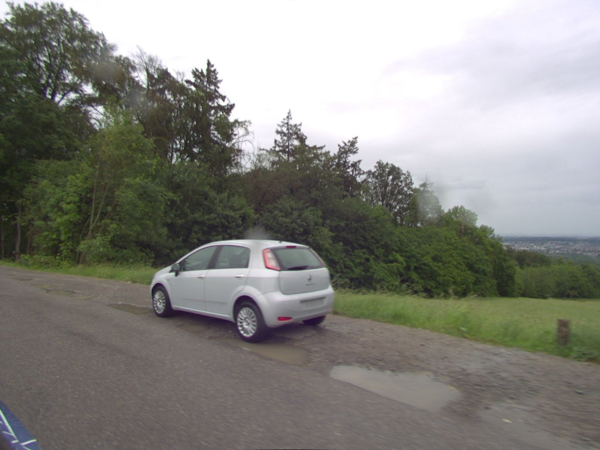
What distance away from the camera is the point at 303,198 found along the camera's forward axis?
157ft

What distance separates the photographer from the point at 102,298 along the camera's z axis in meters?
23.4

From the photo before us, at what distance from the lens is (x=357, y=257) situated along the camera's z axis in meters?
50.7

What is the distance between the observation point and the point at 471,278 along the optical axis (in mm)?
73629

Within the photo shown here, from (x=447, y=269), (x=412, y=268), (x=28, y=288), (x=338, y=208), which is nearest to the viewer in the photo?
(x=28, y=288)

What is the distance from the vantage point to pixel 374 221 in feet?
181

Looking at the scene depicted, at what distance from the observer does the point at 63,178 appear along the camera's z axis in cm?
2550

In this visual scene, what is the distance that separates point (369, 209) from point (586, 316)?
27491mm

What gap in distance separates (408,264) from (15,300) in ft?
192

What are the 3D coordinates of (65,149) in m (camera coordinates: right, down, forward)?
(-19.90, -6.26, 31.53)

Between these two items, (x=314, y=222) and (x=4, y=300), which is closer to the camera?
(x=4, y=300)

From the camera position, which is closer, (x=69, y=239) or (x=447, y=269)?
(x=69, y=239)

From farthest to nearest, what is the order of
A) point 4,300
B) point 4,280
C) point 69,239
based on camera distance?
1. point 69,239
2. point 4,280
3. point 4,300

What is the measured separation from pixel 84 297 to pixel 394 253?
43.5 m

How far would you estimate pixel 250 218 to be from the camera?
36.7 metres

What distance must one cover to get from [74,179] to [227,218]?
500 inches

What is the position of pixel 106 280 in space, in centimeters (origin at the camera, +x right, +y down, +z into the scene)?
(-684, 192, 1316)

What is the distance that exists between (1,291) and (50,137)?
26.9m

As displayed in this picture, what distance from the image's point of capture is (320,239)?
44899 millimetres

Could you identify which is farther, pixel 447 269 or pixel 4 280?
pixel 447 269

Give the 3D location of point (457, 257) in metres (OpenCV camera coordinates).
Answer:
(31.46, 6.23, 75.19)

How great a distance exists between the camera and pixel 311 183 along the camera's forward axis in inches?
2054

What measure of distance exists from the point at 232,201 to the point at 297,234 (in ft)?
28.3
